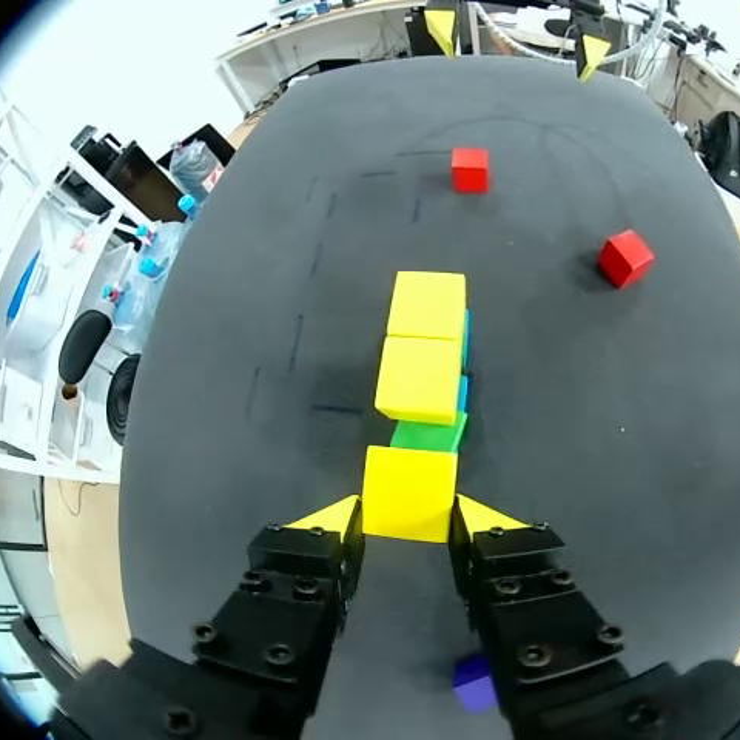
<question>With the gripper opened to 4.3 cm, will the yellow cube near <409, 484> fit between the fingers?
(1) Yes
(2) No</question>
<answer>(1) Yes</answer>
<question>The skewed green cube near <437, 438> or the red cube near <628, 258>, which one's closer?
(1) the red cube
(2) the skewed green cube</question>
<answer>(2) the skewed green cube</answer>
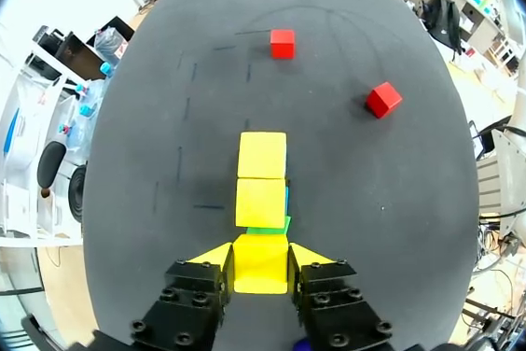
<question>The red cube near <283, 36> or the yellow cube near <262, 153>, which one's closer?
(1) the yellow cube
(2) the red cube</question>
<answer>(1) the yellow cube</answer>
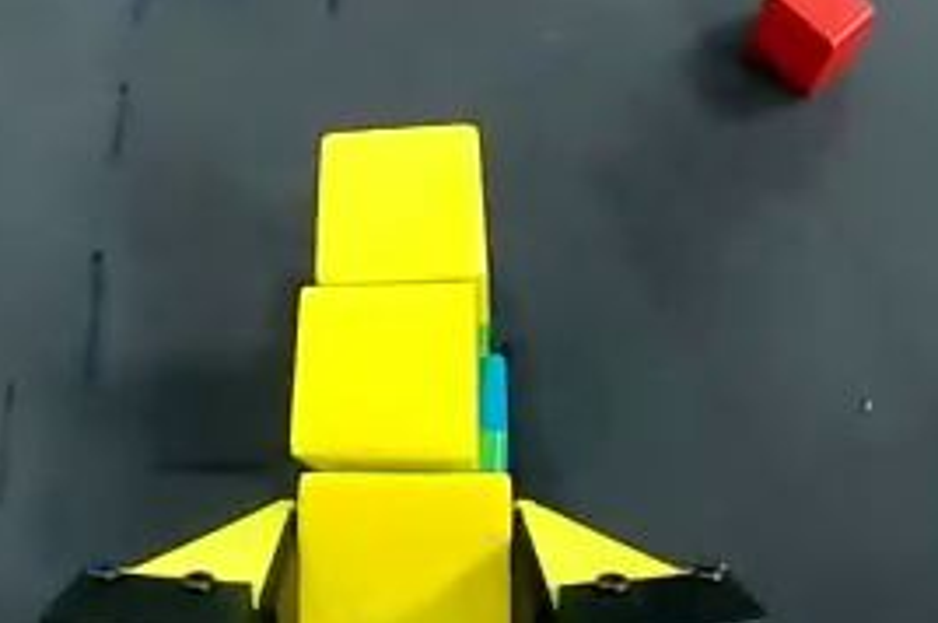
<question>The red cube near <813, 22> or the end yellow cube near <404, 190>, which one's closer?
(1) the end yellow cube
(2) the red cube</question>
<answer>(1) the end yellow cube</answer>
